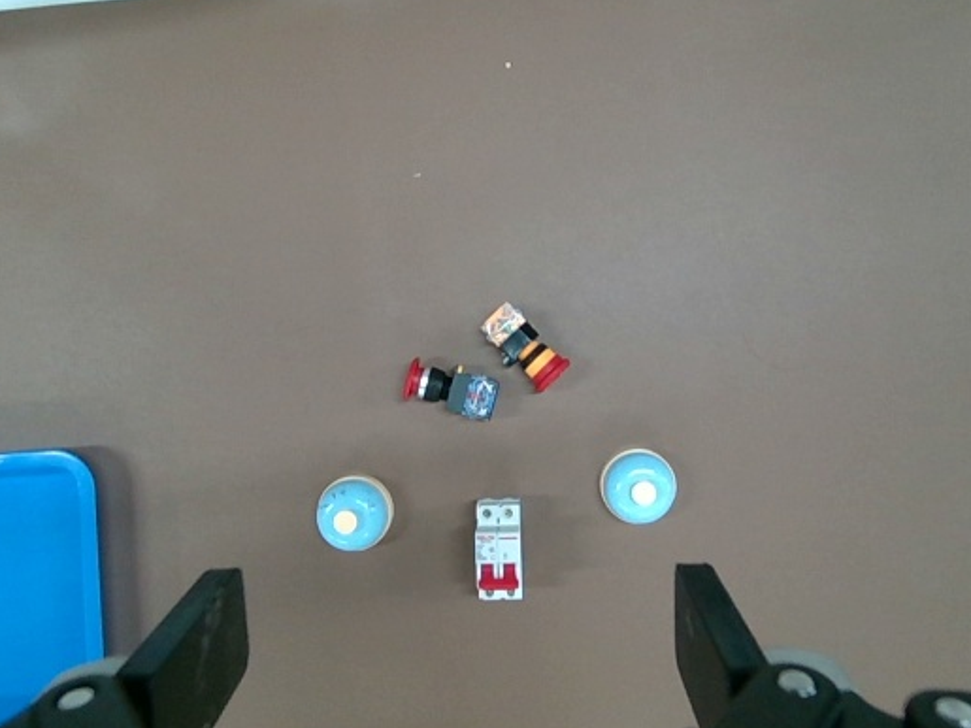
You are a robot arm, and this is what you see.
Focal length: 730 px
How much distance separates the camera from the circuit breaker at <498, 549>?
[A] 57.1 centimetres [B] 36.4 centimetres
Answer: [A]
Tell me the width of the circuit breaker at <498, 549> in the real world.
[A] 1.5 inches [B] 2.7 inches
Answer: [A]
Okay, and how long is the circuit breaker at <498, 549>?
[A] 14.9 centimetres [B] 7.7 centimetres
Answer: [B]
